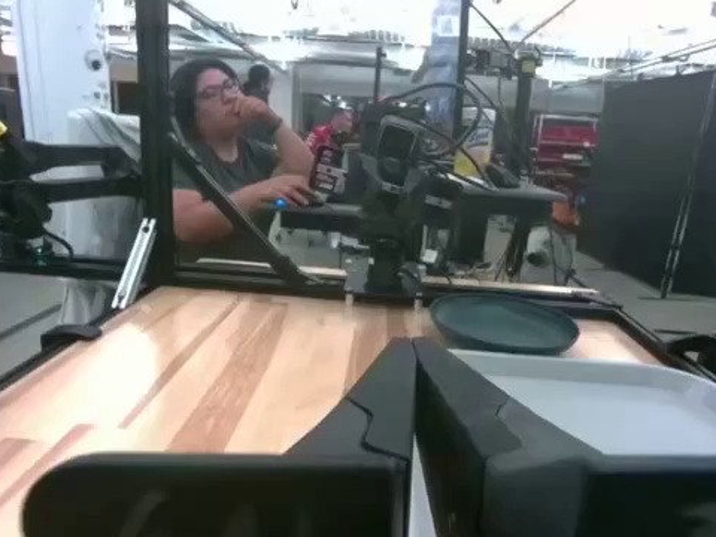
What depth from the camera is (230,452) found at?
1.296 ft

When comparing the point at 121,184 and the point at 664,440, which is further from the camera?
the point at 121,184

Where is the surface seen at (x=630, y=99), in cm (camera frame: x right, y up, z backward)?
(202.3, 125.8, -354.8)

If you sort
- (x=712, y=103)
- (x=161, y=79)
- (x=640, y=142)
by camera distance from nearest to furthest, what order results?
(x=161, y=79), (x=712, y=103), (x=640, y=142)

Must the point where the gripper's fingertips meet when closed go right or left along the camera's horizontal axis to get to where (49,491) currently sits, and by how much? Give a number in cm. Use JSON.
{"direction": "left", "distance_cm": 3.5}

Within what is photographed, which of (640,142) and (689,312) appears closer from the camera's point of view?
(689,312)

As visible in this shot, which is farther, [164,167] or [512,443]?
[164,167]

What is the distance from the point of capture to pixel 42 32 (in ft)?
6.958

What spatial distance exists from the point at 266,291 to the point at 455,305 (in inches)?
11.95

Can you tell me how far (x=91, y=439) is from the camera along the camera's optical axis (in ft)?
1.312

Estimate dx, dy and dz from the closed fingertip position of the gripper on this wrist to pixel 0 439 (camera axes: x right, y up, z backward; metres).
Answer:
(-0.303, -0.120, -0.284)

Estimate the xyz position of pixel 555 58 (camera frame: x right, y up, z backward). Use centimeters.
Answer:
(160.9, 170.5, -390.2)

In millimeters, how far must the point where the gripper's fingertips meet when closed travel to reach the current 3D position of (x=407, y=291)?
651

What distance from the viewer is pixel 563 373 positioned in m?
0.543

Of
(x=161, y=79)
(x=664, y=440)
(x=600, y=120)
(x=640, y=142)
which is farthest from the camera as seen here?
(x=600, y=120)

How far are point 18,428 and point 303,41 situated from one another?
390.0 cm

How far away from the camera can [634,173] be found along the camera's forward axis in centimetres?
346.2

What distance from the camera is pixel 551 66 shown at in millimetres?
3921

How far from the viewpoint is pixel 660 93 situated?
325.8 cm

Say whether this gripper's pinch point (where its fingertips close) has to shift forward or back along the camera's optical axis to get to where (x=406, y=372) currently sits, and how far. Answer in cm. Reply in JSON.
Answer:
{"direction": "back", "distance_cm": 2.4}

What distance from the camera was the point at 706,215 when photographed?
118.90 inches

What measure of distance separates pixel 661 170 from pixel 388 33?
2203 millimetres

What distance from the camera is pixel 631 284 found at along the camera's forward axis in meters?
3.479

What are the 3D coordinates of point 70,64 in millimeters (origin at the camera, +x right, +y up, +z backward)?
(-1299, 920, -2194)

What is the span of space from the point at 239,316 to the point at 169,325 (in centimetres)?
9.3

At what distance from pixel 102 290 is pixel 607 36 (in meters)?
4.272

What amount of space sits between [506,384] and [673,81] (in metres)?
3.522
